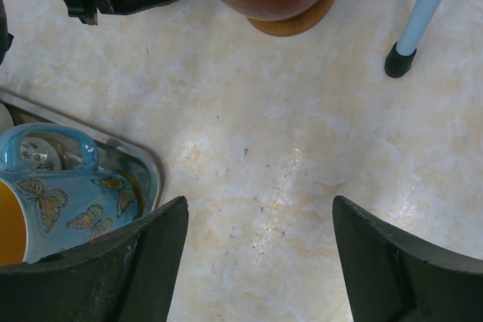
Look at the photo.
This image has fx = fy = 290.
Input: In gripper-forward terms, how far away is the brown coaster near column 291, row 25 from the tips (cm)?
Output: 17.2
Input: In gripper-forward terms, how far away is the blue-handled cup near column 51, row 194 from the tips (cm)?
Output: 4.6
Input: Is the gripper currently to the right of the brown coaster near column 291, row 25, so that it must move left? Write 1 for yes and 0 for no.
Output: 0
